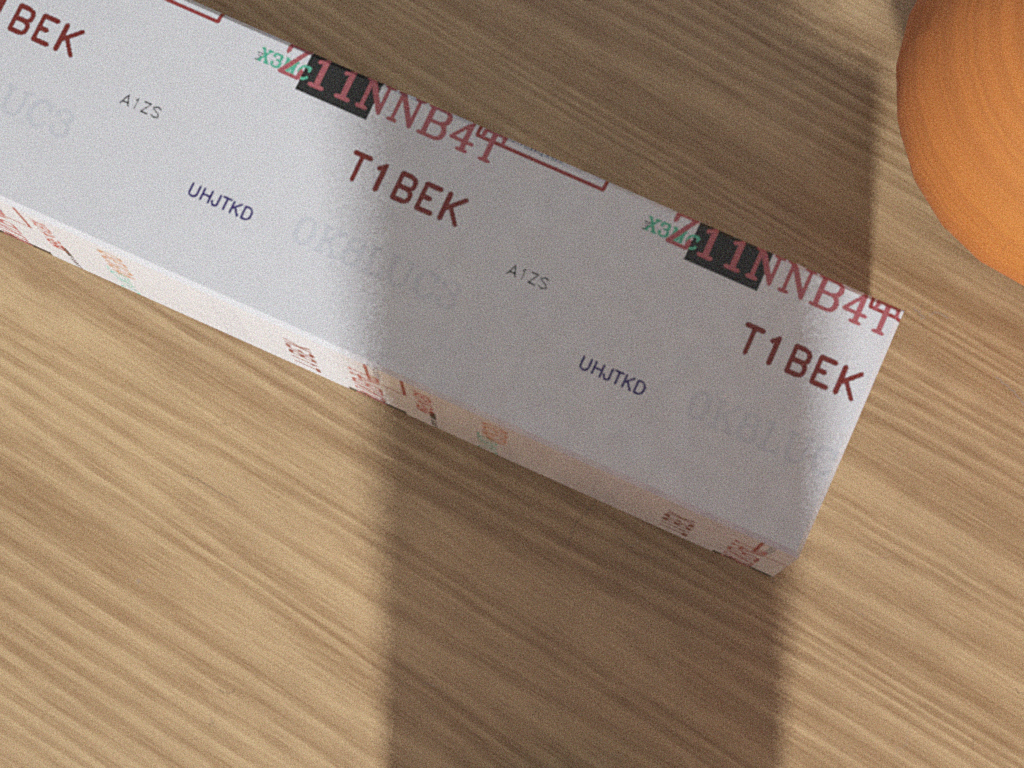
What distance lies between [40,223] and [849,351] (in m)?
0.133

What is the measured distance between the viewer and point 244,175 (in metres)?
0.330

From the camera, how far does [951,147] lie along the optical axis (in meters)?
0.320

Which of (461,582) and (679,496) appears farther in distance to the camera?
(461,582)

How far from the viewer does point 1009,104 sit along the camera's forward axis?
1.016 ft

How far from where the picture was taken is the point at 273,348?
0.352 meters

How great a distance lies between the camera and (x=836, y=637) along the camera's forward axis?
1.150 ft

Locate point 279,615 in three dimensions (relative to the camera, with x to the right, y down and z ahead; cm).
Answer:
(-4.0, 4.0, 35.1)

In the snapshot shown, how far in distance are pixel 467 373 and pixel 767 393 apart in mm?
48

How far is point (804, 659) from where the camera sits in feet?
1.148

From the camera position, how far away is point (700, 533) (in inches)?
13.35

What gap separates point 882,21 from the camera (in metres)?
0.371

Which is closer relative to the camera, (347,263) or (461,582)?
(347,263)

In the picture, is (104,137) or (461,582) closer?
(104,137)

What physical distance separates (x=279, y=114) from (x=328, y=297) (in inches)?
1.25

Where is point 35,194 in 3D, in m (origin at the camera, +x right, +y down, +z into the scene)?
(-0.077, -0.031, 0.329)

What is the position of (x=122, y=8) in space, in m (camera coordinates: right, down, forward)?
(-0.064, -0.062, 0.335)

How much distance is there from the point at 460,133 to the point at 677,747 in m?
0.110

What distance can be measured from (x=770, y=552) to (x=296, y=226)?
93 millimetres

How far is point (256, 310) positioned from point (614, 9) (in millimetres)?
94

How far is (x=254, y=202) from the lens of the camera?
0.329 metres
